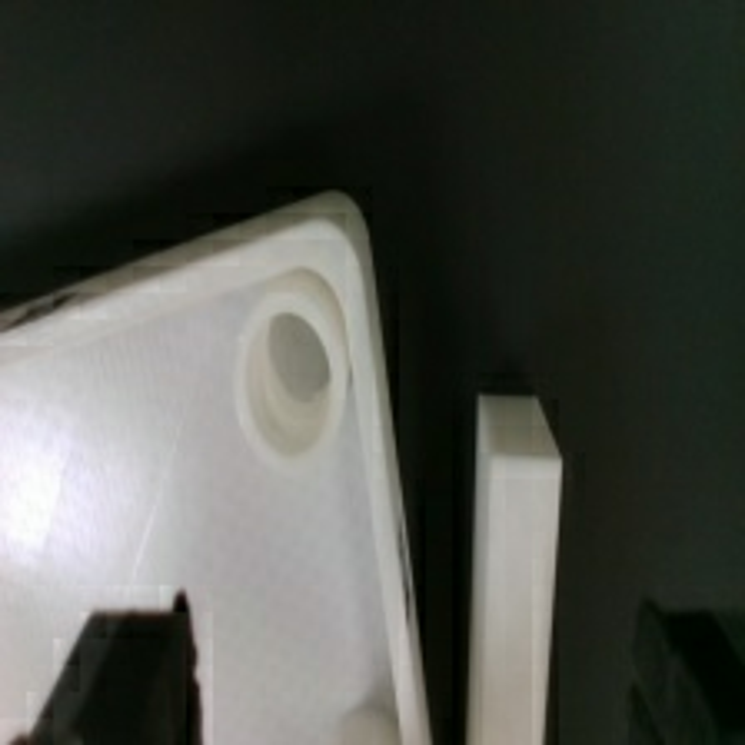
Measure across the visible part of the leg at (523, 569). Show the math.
Physical size ~ 2.4 cm
Opposite edges: (474, 568), (554, 571)
Size in pixels = sqrt((554 - 474)**2 + (571 - 568)**2) = 80 px
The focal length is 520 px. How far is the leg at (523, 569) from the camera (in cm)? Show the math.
Distance = focal length * physical size / size in pixels = 520 * 2.4 / 80 = 15.6 cm
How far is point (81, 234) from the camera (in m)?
0.18
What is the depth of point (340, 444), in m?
0.18
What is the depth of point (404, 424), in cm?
18.6
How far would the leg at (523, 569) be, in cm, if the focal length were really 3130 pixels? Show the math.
Distance = focal length * physical size / size in pixels = 3130 * 2.4 / 80 = 93.9 cm
